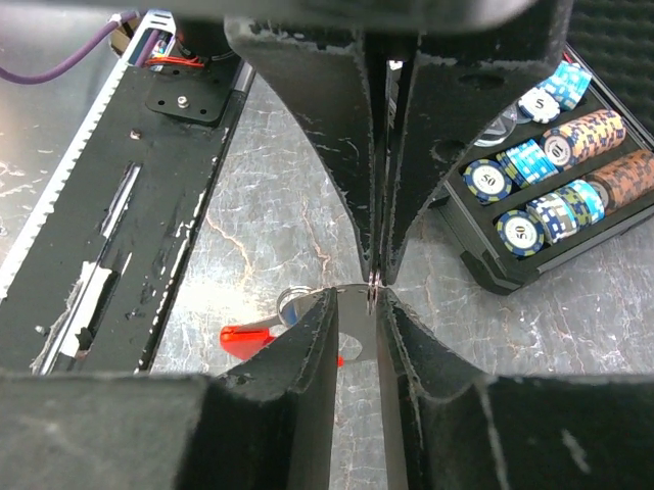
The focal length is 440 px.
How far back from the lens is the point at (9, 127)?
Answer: 41.4 cm
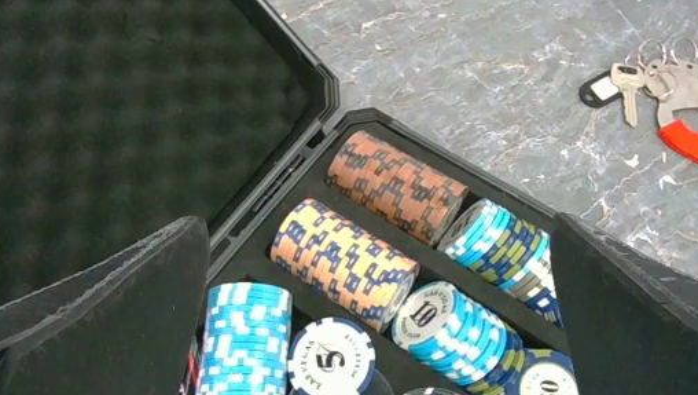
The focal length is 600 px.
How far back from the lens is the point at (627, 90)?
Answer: 41.1 cm
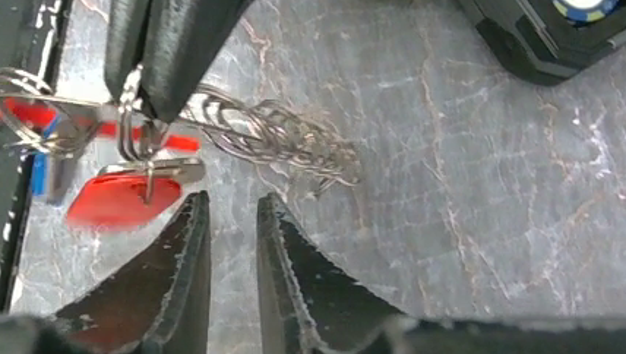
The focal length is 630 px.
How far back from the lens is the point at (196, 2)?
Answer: 9.7 cm
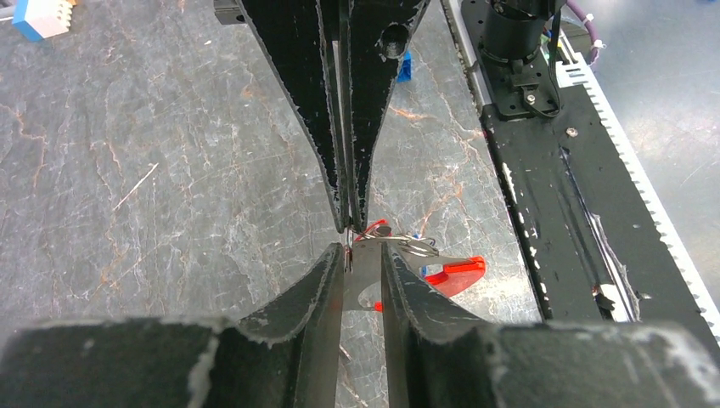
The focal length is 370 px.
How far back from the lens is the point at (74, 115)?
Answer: 47.3 cm
